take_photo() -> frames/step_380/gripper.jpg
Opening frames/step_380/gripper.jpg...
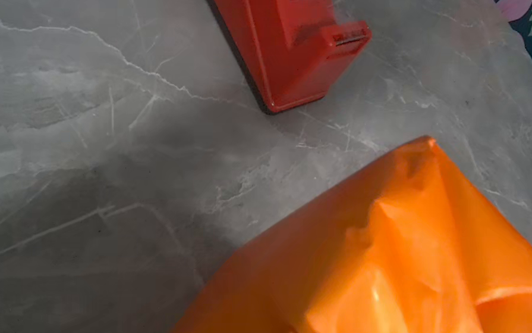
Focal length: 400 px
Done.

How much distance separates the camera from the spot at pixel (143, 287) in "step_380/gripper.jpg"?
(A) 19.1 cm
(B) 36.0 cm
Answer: (A)
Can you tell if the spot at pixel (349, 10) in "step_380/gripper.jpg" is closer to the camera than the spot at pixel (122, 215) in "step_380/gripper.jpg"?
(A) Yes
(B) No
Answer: (B)
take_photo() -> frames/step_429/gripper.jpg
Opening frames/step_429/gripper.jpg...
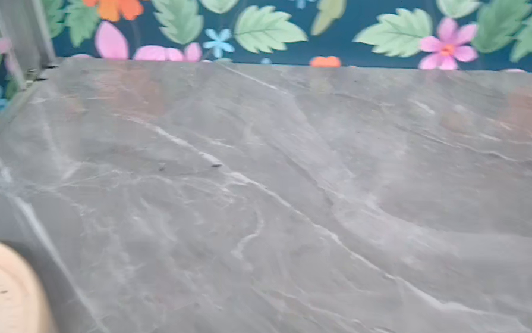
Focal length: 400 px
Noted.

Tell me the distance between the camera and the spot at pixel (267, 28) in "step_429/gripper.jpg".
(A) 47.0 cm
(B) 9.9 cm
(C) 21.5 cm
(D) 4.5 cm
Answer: (A)
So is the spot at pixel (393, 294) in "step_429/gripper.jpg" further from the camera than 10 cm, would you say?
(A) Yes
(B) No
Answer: (A)
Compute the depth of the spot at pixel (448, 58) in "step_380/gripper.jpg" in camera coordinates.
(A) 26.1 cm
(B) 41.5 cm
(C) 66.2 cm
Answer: (B)
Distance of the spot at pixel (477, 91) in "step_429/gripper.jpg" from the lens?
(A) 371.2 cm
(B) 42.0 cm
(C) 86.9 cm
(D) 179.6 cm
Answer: (B)
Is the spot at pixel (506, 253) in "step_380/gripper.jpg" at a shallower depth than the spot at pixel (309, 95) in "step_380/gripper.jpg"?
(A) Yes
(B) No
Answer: (A)
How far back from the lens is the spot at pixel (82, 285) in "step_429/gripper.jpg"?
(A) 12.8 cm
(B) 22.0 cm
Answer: (B)
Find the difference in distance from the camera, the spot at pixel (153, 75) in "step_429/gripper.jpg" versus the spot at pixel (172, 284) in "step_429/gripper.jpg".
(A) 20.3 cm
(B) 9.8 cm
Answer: (A)
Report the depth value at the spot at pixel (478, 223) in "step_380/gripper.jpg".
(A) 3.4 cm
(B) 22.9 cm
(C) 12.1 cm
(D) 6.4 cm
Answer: (C)
